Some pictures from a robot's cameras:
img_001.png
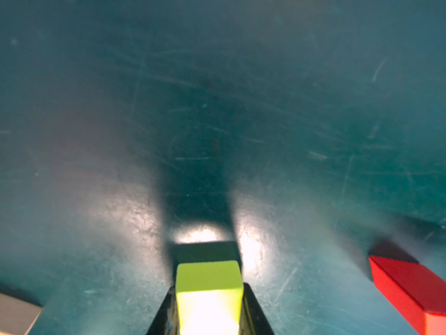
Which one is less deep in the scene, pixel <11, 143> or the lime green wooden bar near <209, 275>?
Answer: pixel <11, 143>
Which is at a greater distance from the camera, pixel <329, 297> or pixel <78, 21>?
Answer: pixel <329, 297>
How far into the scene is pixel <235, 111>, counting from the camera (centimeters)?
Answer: 6
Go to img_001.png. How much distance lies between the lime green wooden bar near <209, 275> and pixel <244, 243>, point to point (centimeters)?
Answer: 2
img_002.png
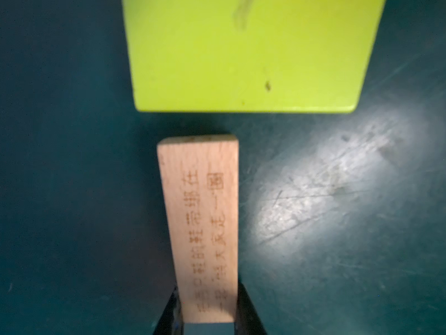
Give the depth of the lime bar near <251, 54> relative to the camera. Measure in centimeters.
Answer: 5
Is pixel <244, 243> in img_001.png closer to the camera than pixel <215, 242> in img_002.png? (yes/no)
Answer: No
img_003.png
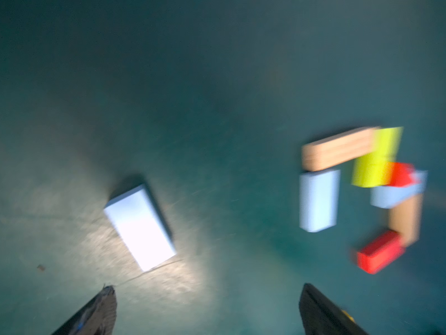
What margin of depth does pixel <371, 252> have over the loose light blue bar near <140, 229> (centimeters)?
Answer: 12
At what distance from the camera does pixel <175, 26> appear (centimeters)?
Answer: 13
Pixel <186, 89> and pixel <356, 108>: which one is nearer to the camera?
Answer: pixel <186, 89>
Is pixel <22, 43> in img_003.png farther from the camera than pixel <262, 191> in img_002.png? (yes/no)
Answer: Yes
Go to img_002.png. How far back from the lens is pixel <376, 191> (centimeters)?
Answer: 8
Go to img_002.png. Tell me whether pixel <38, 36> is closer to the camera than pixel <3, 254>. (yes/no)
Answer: Yes
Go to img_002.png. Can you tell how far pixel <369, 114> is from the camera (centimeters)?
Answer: 7
